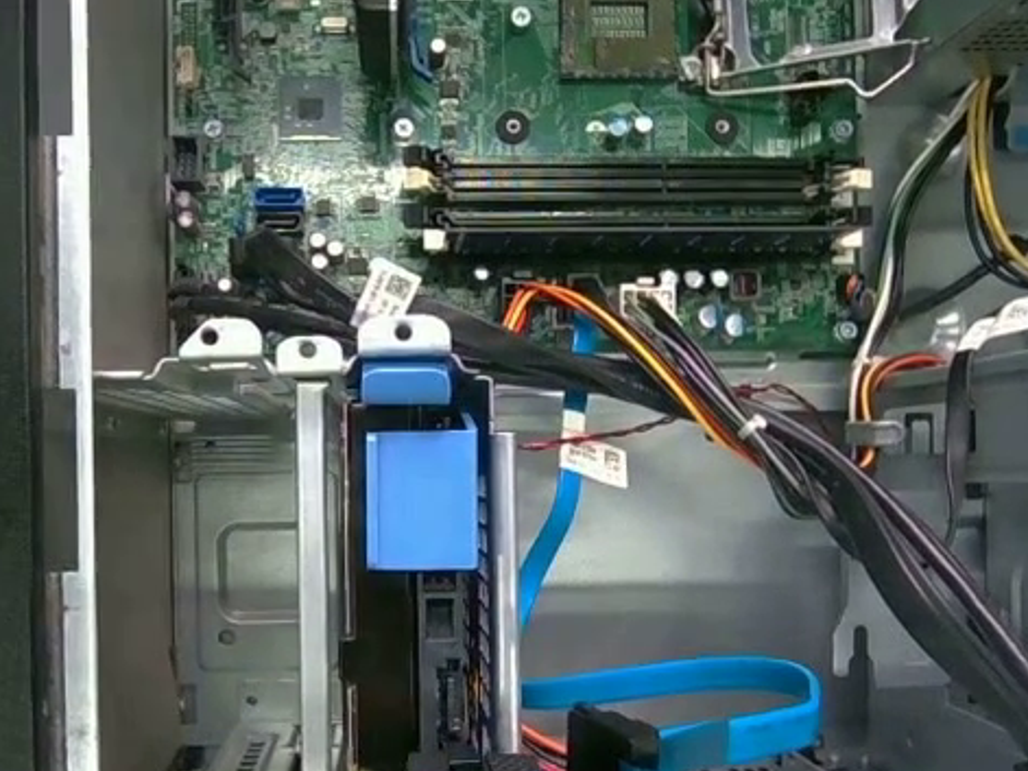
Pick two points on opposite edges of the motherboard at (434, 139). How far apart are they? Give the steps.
Real size ≈ 24.2 cm
Edges: (173, 139), (856, 139)
Size in pixels = 856 - 173 = 683 px
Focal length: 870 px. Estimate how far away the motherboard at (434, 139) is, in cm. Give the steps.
Depth = focal length * real size / size in pixels = 870 * 24.2 / 683 = 30.8 cm
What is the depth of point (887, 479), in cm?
27.5
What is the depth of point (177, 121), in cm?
30.0
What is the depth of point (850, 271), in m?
0.309
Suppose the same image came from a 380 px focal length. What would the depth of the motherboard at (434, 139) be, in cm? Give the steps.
Depth = focal length * real size / size in pixels = 380 * 24.2 / 683 = 13.5 cm
